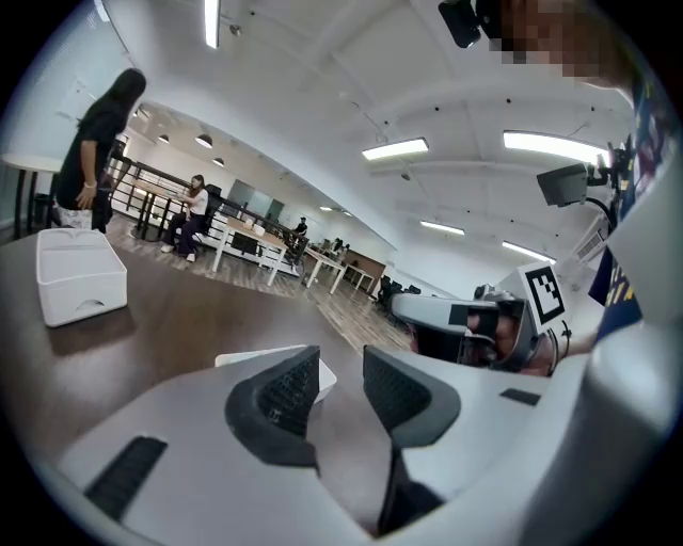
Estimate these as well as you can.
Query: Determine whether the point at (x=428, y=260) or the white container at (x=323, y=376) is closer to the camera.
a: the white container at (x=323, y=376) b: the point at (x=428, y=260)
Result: a
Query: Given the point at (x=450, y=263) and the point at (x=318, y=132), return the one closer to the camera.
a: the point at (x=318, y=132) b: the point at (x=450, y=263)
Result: a
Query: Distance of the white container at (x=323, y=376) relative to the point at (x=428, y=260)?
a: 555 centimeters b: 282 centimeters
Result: a
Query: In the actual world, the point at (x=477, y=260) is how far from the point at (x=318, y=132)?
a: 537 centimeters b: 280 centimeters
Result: a
